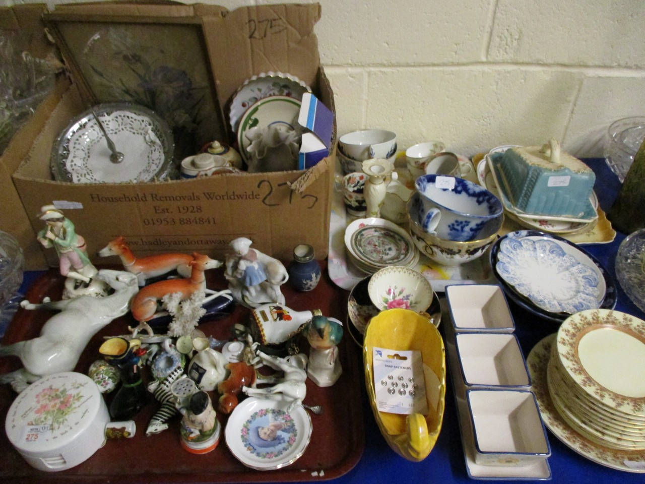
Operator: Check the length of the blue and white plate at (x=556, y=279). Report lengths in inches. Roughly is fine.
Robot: Approximately 9 inches.
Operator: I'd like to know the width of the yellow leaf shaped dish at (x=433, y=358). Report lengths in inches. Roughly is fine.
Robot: Approximately 5 inches.
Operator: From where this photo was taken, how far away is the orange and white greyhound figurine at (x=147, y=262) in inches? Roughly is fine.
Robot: Approximately 35 inches.
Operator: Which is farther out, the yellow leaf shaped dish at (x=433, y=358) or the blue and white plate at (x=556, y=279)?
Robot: The blue and white plate.
